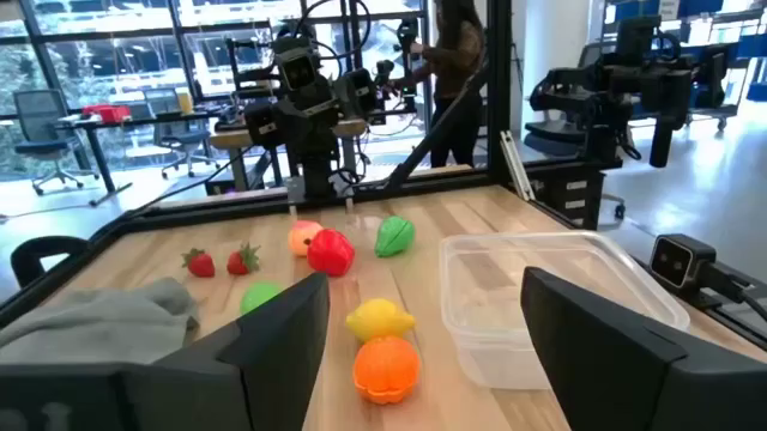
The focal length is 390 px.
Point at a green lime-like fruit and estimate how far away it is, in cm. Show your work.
Location: (398, 229)
Edges: (394, 216), (394, 254)
Size in the image = 254 - 216 = 38 px
True size: about 5.3 cm
Distance = focal length * true size / size in the image = 390 * 5.3 / 38 = 54.4 cm
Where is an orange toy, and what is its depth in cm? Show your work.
Location: (387, 365)
Edges: (386, 337), (386, 402)
Size in the image = 402 - 337 = 65 px
True size: about 4.9 cm
Distance = focal length * true size / size in the image = 390 * 4.9 / 65 = 29.4 cm
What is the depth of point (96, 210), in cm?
372.7
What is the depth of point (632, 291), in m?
0.332
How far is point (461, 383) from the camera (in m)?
0.313
